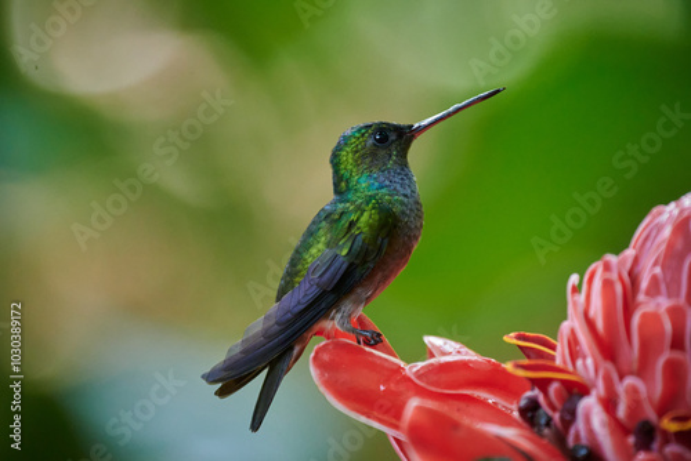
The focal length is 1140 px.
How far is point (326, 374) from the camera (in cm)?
21.7
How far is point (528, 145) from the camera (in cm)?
39.6
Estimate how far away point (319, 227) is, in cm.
29.0
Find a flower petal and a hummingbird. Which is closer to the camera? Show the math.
Flower petal: pixel (384, 389), depth ≈ 21.9 cm
Hummingbird: pixel (337, 257), depth ≈ 27.7 cm
Compare the depths: 21.9 < 27.7
Answer: flower petal
